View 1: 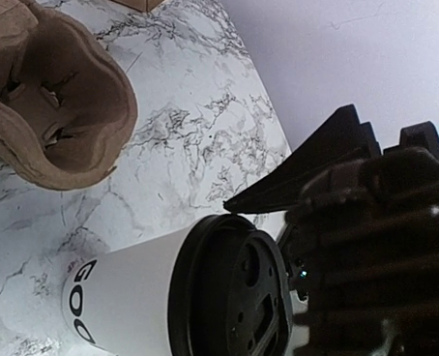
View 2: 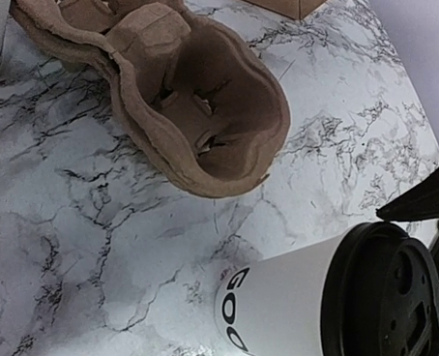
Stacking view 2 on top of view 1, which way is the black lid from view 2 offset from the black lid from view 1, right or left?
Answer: Right.
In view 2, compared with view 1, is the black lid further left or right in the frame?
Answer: Right.
